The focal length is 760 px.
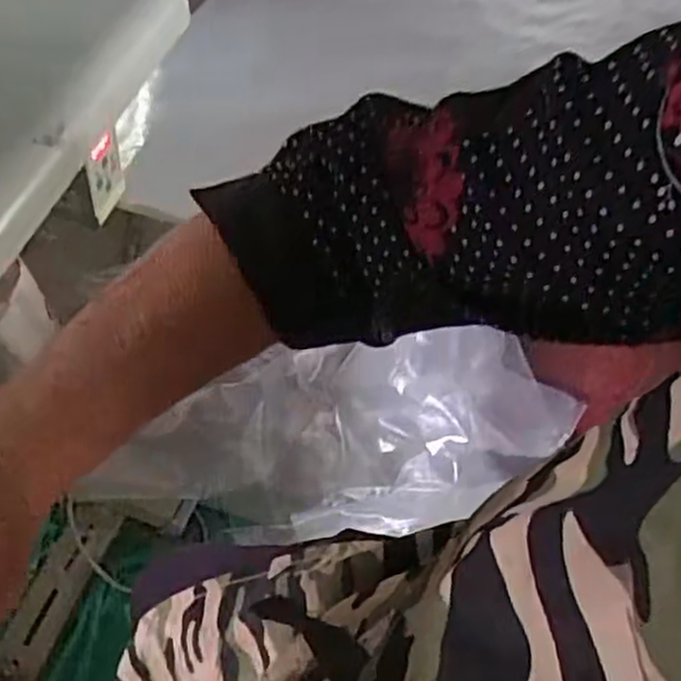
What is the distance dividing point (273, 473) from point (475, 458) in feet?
1.058

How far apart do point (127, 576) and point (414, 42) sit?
0.735m

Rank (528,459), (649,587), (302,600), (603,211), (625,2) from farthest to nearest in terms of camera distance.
(625,2)
(528,459)
(302,600)
(603,211)
(649,587)

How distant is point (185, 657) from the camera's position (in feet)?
1.844

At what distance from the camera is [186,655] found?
561 millimetres

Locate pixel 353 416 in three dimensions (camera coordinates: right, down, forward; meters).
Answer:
(0.014, 0.109, 1.037)

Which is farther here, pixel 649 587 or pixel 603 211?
pixel 603 211

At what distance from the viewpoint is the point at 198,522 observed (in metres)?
1.032

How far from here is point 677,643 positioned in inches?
7.02

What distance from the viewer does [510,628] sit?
0.234 m

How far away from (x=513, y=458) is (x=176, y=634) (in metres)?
0.455

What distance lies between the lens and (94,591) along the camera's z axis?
94.9 centimetres

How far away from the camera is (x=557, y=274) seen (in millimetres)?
288

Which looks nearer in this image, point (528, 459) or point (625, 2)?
point (528, 459)

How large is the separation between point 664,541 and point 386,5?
0.878 m

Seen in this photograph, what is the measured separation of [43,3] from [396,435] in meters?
0.620

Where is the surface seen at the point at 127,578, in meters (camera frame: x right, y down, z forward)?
(-0.293, 0.328, 0.976)

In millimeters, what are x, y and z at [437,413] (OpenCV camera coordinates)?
(109, 92, 904)

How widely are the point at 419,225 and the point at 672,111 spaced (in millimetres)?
95

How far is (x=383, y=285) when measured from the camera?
0.339 m

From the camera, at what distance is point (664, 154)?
0.832 ft

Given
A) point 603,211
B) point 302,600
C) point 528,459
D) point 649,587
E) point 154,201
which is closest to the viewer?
point 649,587
